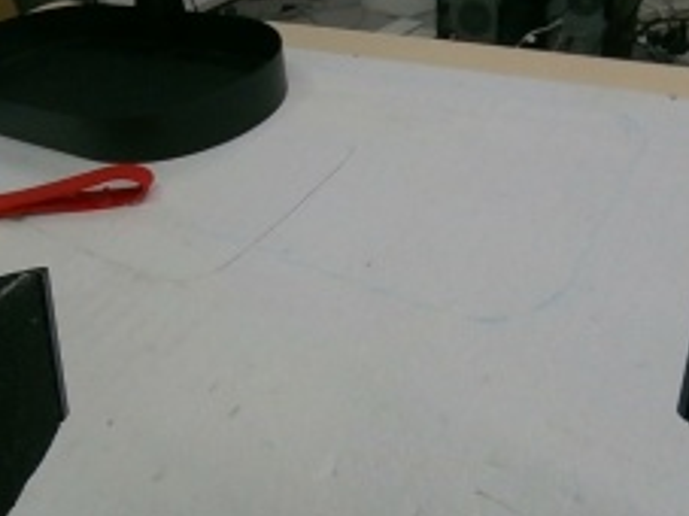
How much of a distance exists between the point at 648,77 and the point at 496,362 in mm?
242

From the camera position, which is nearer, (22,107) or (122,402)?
(122,402)

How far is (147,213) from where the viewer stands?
32.8 cm

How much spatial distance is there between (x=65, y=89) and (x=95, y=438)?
336 millimetres

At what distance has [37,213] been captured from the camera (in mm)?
341

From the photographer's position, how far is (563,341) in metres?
0.234

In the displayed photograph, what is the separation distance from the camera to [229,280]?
0.916ft

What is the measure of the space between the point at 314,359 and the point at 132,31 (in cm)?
39.1

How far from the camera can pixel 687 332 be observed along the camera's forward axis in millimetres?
232

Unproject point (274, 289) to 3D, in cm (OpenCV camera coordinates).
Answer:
(-2.9, 1.3, 27.1)

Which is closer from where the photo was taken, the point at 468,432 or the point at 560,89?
the point at 468,432

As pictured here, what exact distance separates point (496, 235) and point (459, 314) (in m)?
0.051

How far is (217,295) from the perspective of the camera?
27.3 cm

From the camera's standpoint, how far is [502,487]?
0.192 meters

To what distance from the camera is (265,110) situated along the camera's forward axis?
0.392m

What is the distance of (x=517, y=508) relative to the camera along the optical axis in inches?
7.34

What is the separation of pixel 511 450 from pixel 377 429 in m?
0.041

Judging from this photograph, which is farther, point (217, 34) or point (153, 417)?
point (217, 34)

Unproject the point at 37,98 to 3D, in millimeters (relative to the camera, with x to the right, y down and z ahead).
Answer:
(-222, -116, 464)

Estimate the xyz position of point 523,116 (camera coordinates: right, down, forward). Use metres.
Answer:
(0.095, -0.076, 0.362)

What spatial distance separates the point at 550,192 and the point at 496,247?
47 millimetres

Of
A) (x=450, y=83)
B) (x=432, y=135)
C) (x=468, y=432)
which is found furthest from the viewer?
(x=450, y=83)

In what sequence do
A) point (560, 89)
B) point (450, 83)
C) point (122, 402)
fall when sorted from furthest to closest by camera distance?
1. point (450, 83)
2. point (560, 89)
3. point (122, 402)
